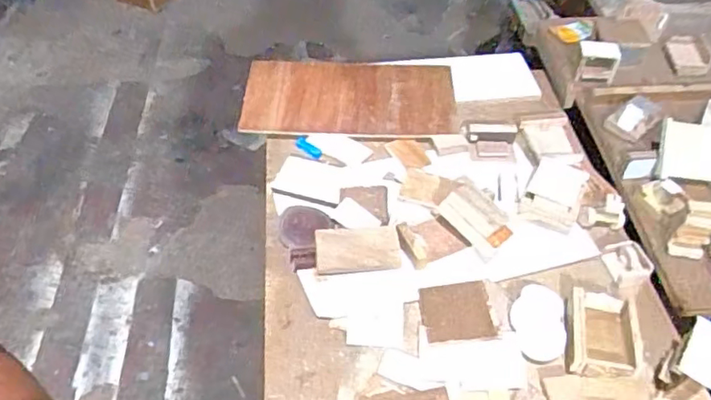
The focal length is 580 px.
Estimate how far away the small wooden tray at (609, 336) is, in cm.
70.8
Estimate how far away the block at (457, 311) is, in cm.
73.8
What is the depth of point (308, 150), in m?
0.948
